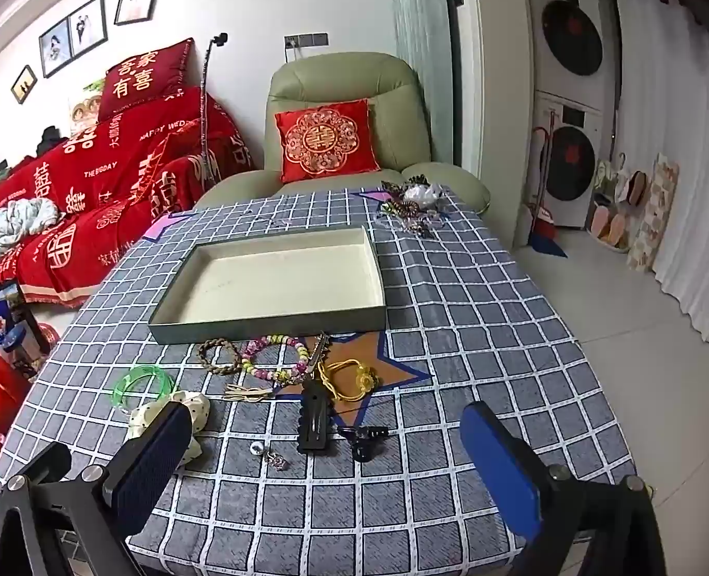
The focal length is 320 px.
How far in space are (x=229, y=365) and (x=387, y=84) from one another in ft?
4.804

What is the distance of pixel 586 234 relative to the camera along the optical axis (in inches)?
72.15

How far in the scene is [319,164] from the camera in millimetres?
1208

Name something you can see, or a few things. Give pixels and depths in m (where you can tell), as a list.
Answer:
- beaded bracelet (276,360)
- green bangle (144,383)
- empty shallow tray (276,324): 0.338 m
- braided bracelet (219,357)
- cream dotted scrunchie (193,406)
- black hair clip (315,422): 0.260 m

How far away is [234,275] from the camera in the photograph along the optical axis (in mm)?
459

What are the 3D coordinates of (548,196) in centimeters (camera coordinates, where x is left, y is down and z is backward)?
(-118.0, -57.1, -162.0)

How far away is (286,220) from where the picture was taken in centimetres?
62.1

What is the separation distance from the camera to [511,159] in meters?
1.267

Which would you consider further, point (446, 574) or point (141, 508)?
point (446, 574)

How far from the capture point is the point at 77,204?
1417mm

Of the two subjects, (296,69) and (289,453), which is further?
(296,69)

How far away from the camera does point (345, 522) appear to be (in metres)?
0.191

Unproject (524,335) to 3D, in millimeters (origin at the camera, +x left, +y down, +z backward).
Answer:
(-206, 52, -341)

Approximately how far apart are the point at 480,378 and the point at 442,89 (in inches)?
56.15

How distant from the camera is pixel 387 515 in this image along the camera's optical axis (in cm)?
19.5

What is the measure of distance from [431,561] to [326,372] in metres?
0.206

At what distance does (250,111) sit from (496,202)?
4.868 feet

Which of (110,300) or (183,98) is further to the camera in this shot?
(183,98)
